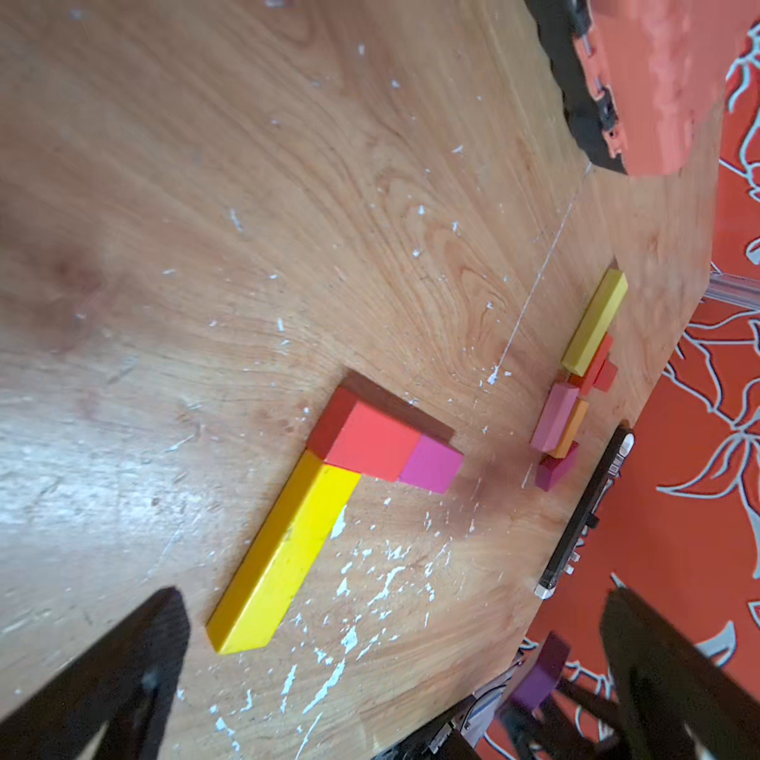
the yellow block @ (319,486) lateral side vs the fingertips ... left
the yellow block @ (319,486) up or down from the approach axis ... down
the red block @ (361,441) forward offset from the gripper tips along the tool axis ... 10.0 cm
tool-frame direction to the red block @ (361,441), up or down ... down
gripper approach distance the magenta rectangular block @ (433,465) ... 13.9 cm
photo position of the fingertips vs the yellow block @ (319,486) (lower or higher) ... lower
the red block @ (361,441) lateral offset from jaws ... 1.4 cm to the left
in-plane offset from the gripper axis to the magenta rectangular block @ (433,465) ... 2.5 cm to the right, 7.5 cm down
